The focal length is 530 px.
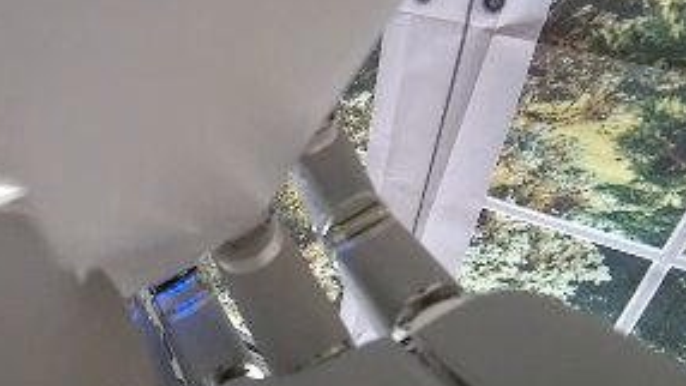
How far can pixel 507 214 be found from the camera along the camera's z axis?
48.6cm

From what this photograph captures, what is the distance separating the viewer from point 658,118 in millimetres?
414

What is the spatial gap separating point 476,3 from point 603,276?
0.212 m

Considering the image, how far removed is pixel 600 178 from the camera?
17.57 inches

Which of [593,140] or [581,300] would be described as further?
[581,300]

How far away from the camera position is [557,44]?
41.4 cm

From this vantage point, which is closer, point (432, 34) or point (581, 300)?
point (432, 34)

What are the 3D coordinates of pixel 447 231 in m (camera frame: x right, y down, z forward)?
(0.081, 0.032, 0.516)

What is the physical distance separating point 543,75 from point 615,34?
4.2cm

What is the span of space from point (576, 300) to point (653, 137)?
134mm

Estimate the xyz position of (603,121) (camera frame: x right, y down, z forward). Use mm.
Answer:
(156, -40, 427)

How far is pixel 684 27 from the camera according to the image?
15.23 inches

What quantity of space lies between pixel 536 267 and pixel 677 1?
19.4cm

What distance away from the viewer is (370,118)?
0.497 meters

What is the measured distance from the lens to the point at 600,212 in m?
0.457

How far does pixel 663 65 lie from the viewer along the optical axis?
15.71 inches

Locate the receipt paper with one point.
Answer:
[128,15]
